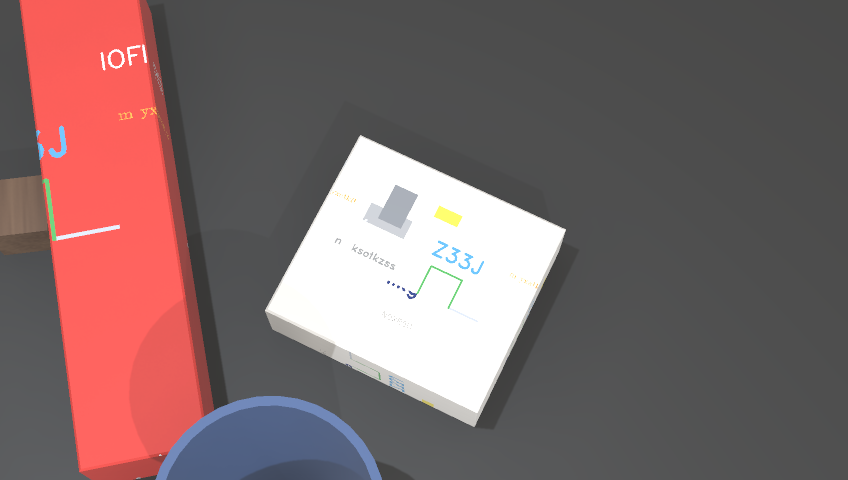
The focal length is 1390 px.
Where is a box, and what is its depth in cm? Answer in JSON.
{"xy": [415, 279], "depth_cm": 50.4}
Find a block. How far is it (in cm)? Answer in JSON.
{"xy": [23, 216], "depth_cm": 51.8}
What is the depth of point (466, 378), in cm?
49.3
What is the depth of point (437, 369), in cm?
49.4
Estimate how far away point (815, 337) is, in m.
0.528
